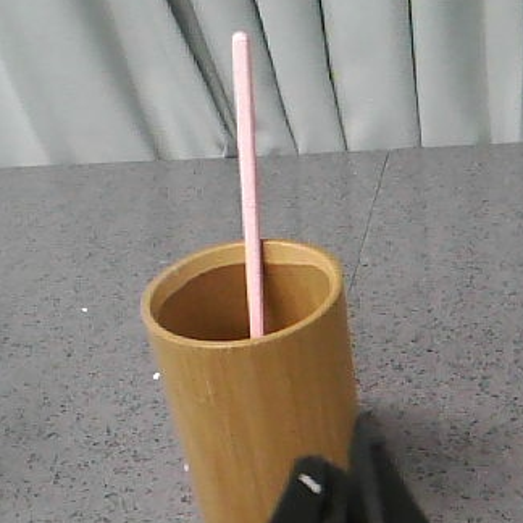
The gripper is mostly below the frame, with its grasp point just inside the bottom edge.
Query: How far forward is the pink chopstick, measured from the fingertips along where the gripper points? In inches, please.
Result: 10.0
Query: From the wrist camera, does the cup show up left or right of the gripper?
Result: left
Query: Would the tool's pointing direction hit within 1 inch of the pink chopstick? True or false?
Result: False
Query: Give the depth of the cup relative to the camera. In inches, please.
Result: 11.8
